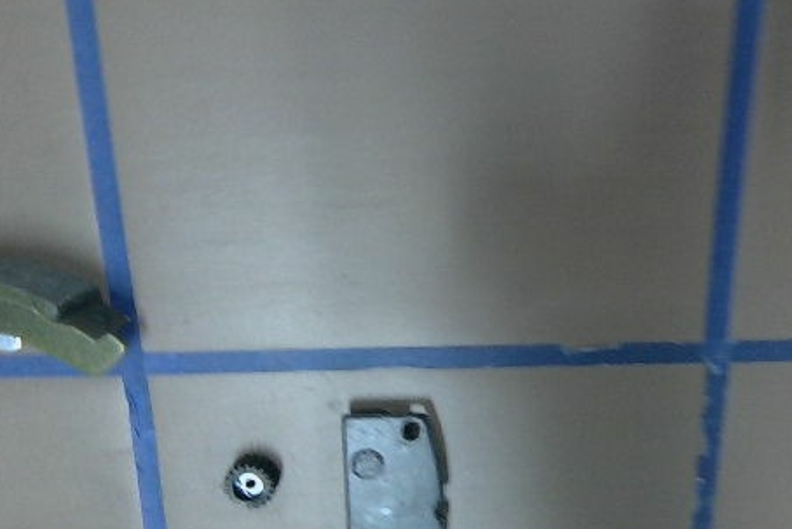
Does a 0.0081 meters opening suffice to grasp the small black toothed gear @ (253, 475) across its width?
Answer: No
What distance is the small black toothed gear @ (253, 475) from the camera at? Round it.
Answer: 34 centimeters
